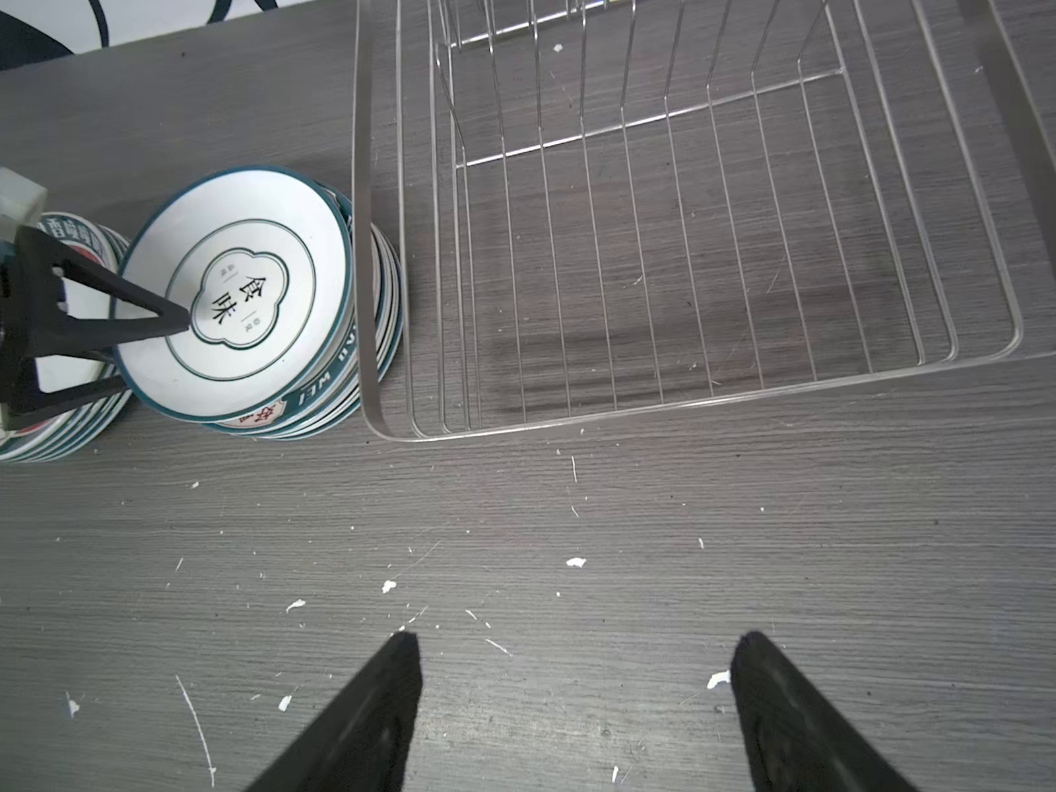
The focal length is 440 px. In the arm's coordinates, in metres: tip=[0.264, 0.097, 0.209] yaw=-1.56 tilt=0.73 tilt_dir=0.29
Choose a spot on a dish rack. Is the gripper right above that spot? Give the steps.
Dish rack: pixel (720, 202)
Where the gripper would land: (650, 559)
Gap right in the picture ≈ 0.060 m
Gap up in the picture ≈ 0.231 m
Picture right, in the arm's axes = (cos(yaw), sin(yaw)) = (cos(-1.56), sin(-1.56)) = (0.011, -1.000)
Picture up, in the arm's axes = (-sin(yaw), cos(yaw)) = (1.000, 0.011)
Move = gap right × picture right + gap up × picture up = 0.060 × (0.011, -1.000) + 0.231 × (1.000, 0.011) = (0.232, -0.057) m
Goal = tip + move = (0.264, 0.097) + (0.232, -0.057) = (0.496, 0.040) m
Length of the move = √(0.232² + (-0.057)²) = 0.239 m
Lined up (within 0.02 m)? 0.239 ≥ 0.02, so no
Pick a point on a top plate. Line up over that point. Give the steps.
Top plate: pixel (245, 251)
Where the gripper would land: (650, 559)
Gap right in the picture ≈ -0.264 m
Gap up in the picture ≈ 0.195 m
Picture right, in the arm's axes = (cos(yaw), sin(yaw)) = (cos(-1.56), sin(-1.56)) = (0.011, -1.000)
Picture up, in the arm's axes = (-sin(yaw), cos(yaw)) = (1.000, 0.011)
Move = gap right × picture right + gap up × picture up = -0.264 × (0.011, -1.000) + 0.195 × (1.000, 0.011) = (0.192, 0.266) m
Goal = tip + move = (0.264, 0.097) + (0.192, 0.266) = (0.456, 0.363) m
Length of the move = √(0.192² + 0.266²) = 0.328 m
Lined up before the move (within 0.02 m)? 0.328 ≥ 0.02, so no
